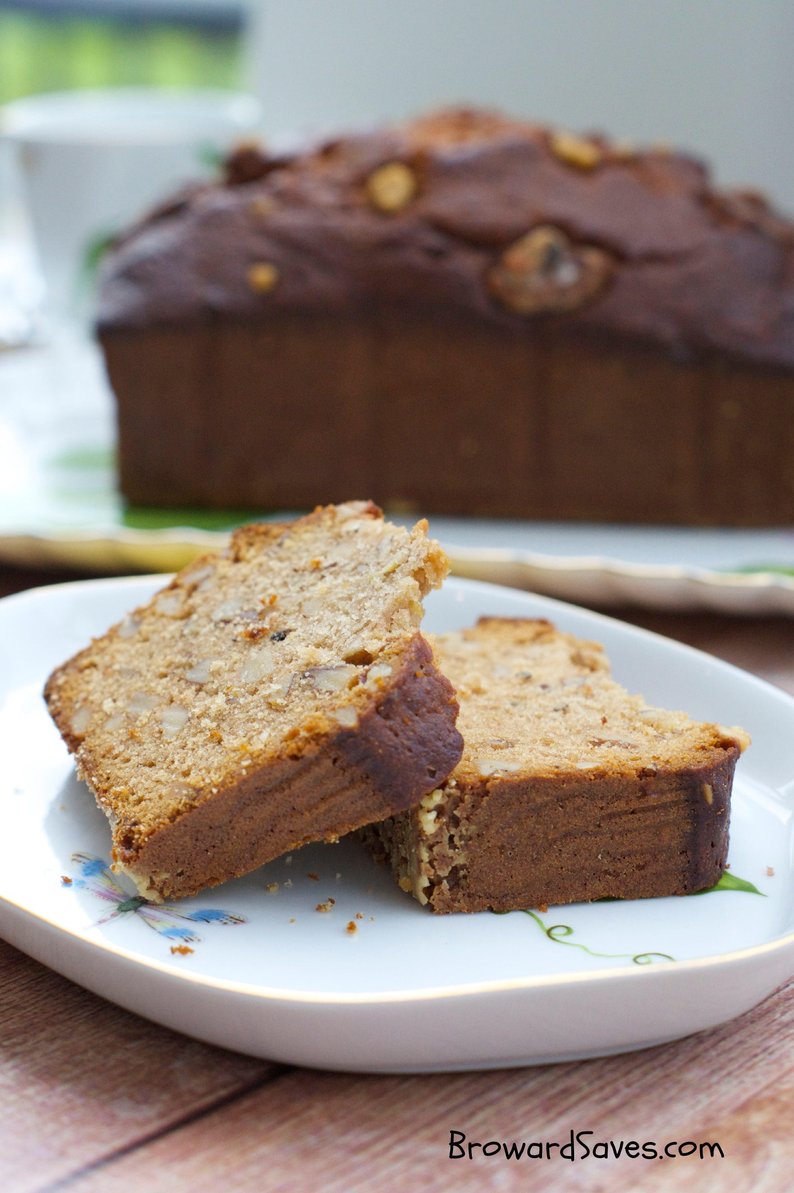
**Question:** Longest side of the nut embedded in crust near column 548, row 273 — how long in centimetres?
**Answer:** ~3.9 cm

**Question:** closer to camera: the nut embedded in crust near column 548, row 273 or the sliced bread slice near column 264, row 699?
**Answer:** the sliced bread slice

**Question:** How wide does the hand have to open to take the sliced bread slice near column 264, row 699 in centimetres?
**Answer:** ~7.4 cm

